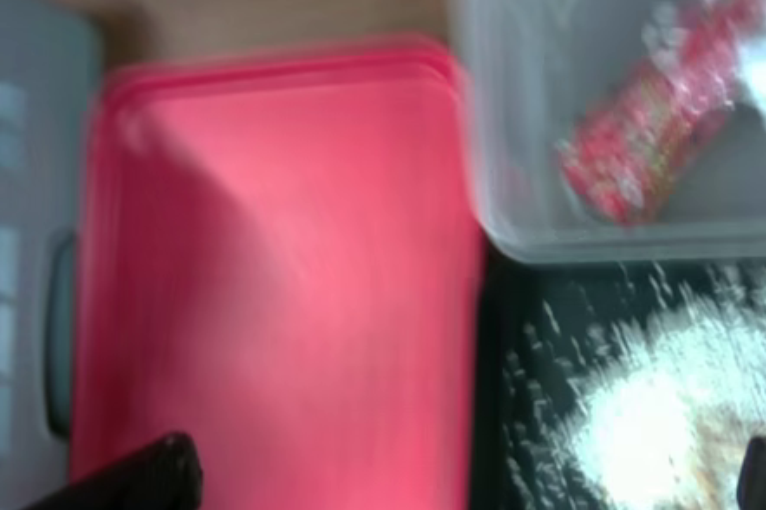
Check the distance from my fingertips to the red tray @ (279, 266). about 29.6 cm
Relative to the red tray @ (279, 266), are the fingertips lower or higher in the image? lower
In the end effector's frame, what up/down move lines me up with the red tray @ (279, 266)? down by 8.6 cm
